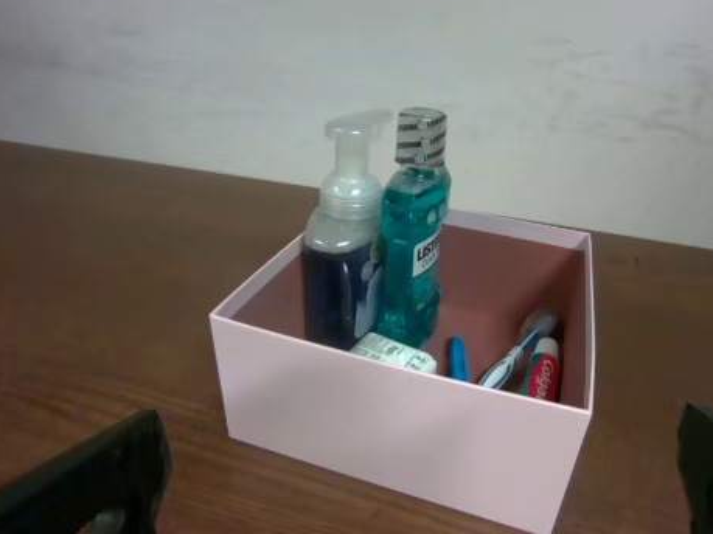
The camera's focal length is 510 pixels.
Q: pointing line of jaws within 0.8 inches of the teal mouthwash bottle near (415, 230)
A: No.
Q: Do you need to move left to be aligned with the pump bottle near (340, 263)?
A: Yes.
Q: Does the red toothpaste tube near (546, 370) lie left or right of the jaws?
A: Right.
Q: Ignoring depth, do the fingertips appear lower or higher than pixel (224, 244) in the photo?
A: The fingertips are lower in the photo.
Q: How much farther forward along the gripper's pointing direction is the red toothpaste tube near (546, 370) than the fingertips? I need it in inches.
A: 8.4 inches forward.
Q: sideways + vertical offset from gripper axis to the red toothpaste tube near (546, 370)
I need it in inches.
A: It's 3.6 inches right and 5.8 inches down.
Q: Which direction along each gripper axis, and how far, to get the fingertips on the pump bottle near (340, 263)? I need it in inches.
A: The gripper should go 1.8 inches left, 2.8 inches down and 8.8 inches forward.
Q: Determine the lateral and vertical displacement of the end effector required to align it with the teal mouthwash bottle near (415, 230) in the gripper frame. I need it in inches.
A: Shift 0.1 inches right and 2.0 inches down.
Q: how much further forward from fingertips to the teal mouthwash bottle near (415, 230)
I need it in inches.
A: It's 9.1 inches.
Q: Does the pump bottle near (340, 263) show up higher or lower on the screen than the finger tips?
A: In the camera image, the pump bottle near (340, 263) appears higher than the finger tips.
